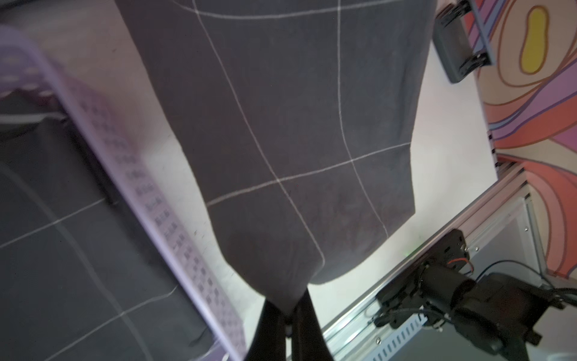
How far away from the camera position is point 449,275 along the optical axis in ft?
0.992

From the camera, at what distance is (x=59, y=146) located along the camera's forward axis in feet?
0.521

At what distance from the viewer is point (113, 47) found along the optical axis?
200 millimetres

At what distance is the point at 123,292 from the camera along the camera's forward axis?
0.598 feet

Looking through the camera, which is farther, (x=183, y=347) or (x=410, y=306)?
(x=410, y=306)

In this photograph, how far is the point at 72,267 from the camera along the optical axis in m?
0.170

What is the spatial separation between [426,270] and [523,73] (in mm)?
360

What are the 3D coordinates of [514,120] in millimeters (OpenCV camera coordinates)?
(435, -104, 387)

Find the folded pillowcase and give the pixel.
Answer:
(296, 109)

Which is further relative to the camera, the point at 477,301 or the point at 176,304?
the point at 477,301

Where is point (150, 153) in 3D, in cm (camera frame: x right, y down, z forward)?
(-14.8, -2.5, 21.6)

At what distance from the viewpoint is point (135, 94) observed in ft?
0.681

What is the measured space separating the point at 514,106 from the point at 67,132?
0.651 m

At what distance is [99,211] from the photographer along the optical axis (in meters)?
0.171

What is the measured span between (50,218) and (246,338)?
0.794 feet

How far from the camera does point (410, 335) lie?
35.7 cm

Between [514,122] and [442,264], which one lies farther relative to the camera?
[514,122]
